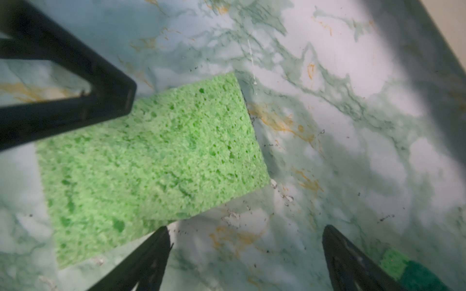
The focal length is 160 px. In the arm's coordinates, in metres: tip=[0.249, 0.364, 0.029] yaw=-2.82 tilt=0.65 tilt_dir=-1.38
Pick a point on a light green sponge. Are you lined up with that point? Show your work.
Light green sponge: pixel (151, 161)
Where the gripper would land if lowered straight down: (241, 224)
Gap right in the picture ≈ -0.054 m
Gap up in the picture ≈ 0.038 m
Picture right, in the arm's axes = (cos(yaw), sin(yaw)) = (cos(-2.82), sin(-2.82)) = (-0.949, -0.316)
Picture up, in the arm's axes = (-sin(yaw), cos(yaw)) = (0.316, -0.949)
Move = gap right × picture right + gap up × picture up = -0.054 × (-0.949, -0.316) + 0.038 × (0.316, -0.949) = (0.063, -0.019) m
Goal = tip + move = (0.249, 0.364) + (0.063, -0.019) = (0.312, 0.345) m
Distance to move = √(0.063² + (-0.019)²) = 0.066 m
Lined up (within 0.02 m)? 0.066 ≥ 0.02, so no
